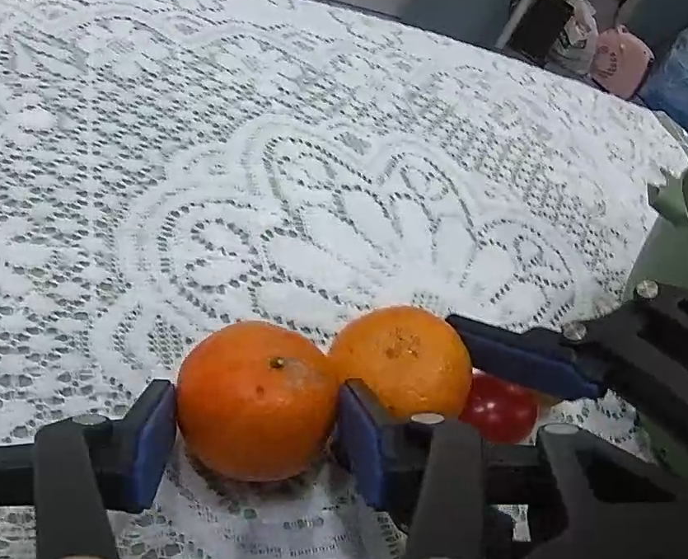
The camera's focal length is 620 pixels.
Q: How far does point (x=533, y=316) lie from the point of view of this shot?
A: approximately 28.0 cm
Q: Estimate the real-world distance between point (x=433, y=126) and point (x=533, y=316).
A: approximately 13.9 cm
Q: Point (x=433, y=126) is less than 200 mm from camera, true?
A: no
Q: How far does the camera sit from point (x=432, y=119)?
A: approximately 36.6 cm
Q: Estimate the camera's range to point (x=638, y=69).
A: approximately 193.6 cm
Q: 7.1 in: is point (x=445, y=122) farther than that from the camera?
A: yes
